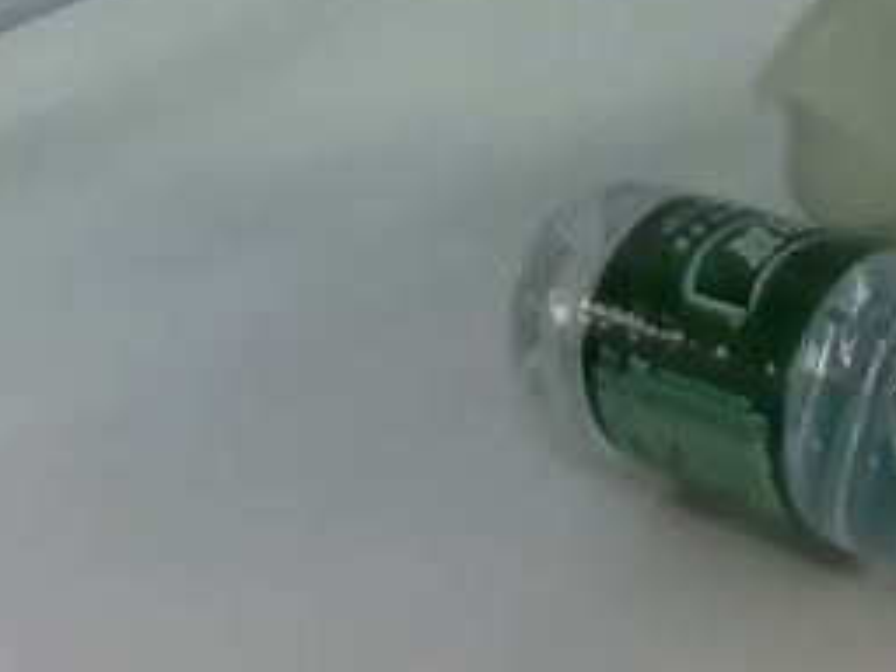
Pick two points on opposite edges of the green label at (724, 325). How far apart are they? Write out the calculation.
Physical span ≈ 5.7 cm
Edge pixels: (681, 480), (757, 210)
Span in pixels = √((757 − 681)² + (480 − 210)²) = 280 px
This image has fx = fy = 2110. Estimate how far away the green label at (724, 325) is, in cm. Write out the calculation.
Depth = focal length × physical span ÷ span in pixels = 2110 × 5.7 ÷ 280 = 43.0 cm
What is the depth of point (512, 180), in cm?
62.8
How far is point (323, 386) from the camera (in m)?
0.550
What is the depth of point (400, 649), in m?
0.443
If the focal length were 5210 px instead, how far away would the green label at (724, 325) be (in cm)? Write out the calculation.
Depth = focal length × physical span ÷ span in pixels = 5210 × 5.7 ÷ 280 = 106.1 cm
